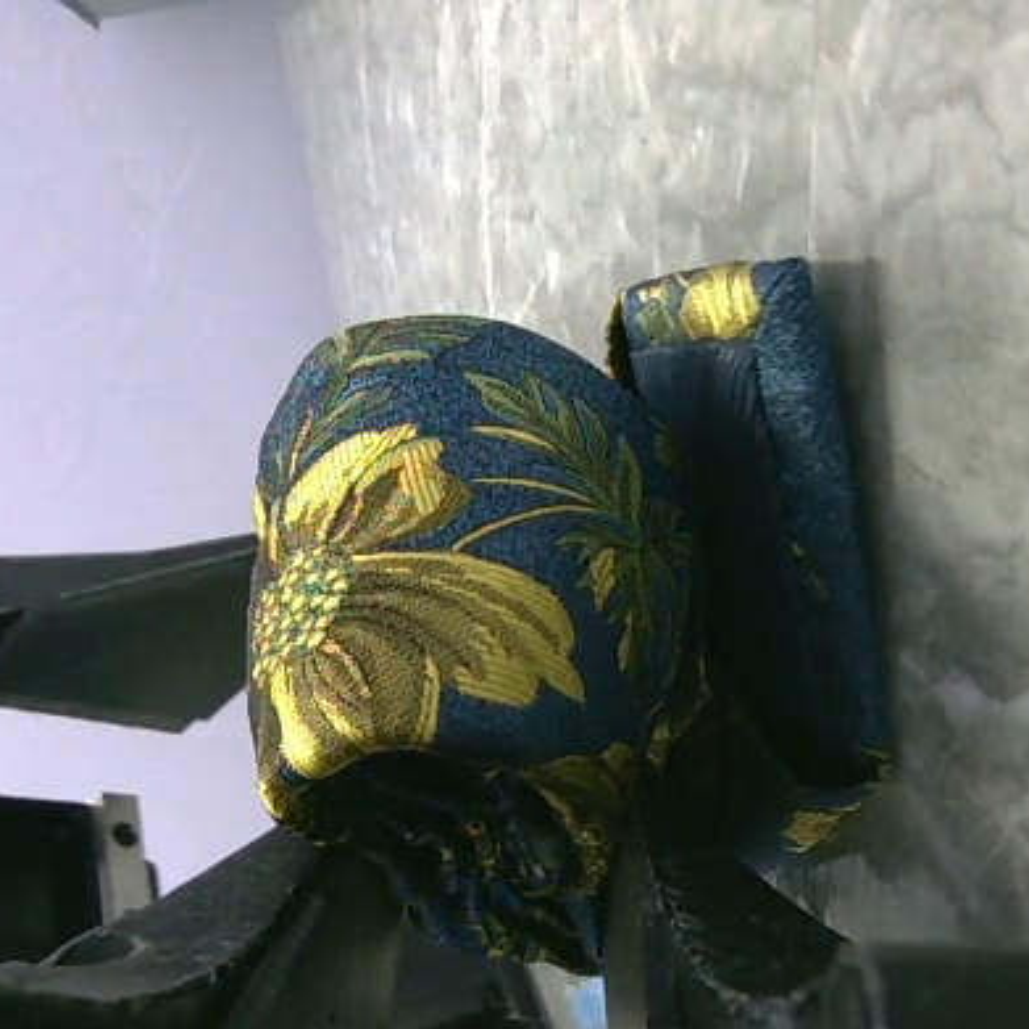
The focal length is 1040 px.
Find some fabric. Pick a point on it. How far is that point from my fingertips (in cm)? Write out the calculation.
Where the fingertips would meet: pixel (508, 755), depth ≈ 14.9 cm
Fabric: pixel (543, 577), depth ≈ 9.4 cm
Forward = object depth - fingertip depth = 9.4 - 14.9 = -5.5 cm
Right of the fingertips ≈ 0.5 cm
Down from the fingertips ≈ -2.3 cm
Distance = √(forward² + right² + down²) = √((-5.5)² + 0.5² + (-2.3)²) = 6.0 cm
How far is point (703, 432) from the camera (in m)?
0.112
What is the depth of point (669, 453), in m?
0.111
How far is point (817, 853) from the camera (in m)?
0.130
